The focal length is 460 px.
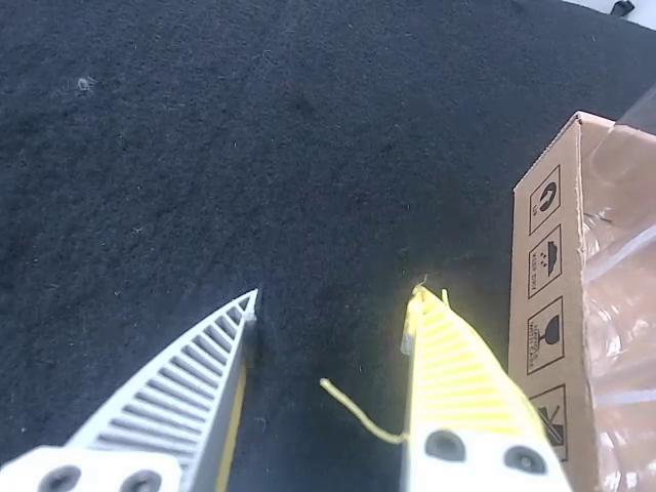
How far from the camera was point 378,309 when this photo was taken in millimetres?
169

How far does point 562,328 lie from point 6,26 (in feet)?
0.969

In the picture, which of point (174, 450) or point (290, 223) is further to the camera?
point (290, 223)

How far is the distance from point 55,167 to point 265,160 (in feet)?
0.283

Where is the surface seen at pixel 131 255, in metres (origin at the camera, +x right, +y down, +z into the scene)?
(-0.072, 0.003, 0.172)

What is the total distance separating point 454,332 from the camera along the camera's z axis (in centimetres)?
11.5

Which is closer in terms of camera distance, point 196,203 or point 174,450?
point 174,450

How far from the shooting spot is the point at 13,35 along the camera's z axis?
0.781 feet

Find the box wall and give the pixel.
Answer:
(549, 306)

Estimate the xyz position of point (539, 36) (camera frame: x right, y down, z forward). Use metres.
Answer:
(0.132, -0.130, 0.286)

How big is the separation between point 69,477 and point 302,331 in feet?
0.317

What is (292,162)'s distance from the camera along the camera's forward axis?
0.677 ft

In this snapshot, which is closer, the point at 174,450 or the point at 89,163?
the point at 174,450

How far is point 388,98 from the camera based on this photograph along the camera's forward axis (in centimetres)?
23.8

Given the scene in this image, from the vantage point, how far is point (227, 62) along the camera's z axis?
24.3cm

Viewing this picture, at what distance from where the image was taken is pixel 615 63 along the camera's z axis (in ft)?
0.908

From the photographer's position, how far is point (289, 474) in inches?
5.56

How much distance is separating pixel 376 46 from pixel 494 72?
0.222 feet
